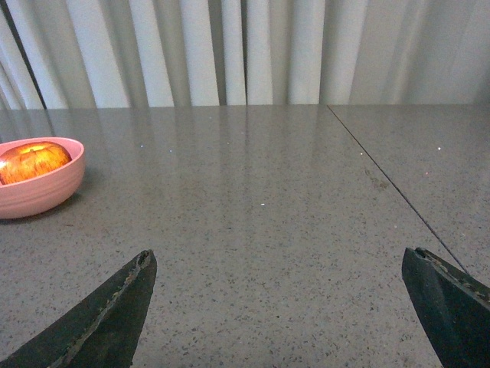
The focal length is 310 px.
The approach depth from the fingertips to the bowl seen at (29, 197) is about 182 mm.
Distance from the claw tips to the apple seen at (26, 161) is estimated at 341 mm.
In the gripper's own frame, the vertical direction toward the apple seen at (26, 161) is down.
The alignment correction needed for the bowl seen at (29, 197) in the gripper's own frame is 226 mm to the left and 91 mm down.
